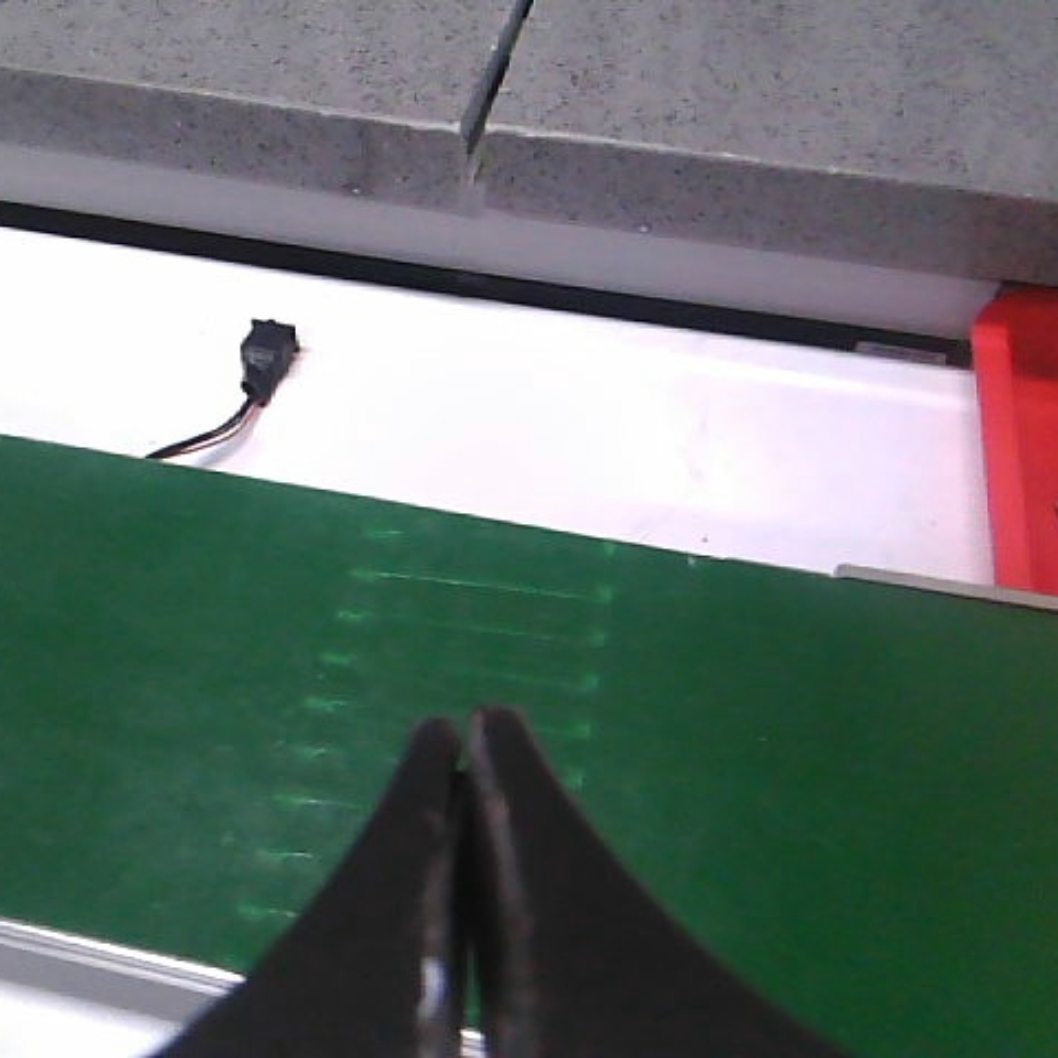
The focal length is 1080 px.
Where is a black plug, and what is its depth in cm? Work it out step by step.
Pixel: (270, 347)
Edges: (247, 392), (281, 325)
Size in the image = √((281 - 247)² + (392 - 325)²) = 75 px
Actual size ≈ 3.4 cm
Distance from the camera = focal length · actual size / size in the image = 1080 · 3.4 / 75 = 49.0 cm
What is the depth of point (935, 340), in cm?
47.6
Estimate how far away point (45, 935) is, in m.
0.270
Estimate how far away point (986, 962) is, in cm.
26.1
